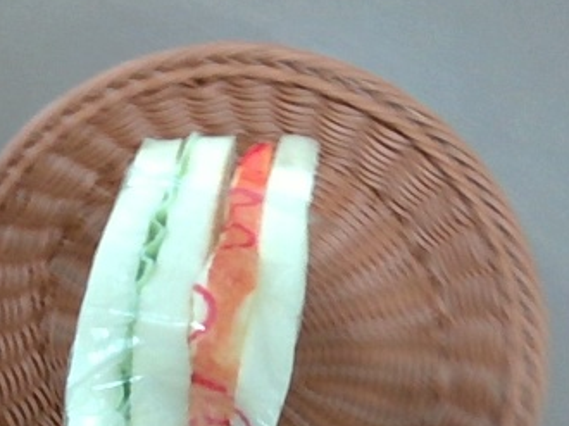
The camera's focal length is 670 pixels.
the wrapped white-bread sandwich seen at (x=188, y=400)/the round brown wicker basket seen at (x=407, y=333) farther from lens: round brown wicker basket
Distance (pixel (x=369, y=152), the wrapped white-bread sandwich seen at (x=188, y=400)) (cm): 21.5
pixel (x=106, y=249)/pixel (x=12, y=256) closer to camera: pixel (x=106, y=249)
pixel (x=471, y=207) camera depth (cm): 30.5
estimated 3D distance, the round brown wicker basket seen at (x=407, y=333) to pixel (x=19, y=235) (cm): 20.8
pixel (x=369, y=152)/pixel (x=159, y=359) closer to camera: pixel (x=159, y=359)
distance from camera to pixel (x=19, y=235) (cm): 33.6
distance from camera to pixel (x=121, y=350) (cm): 14.1
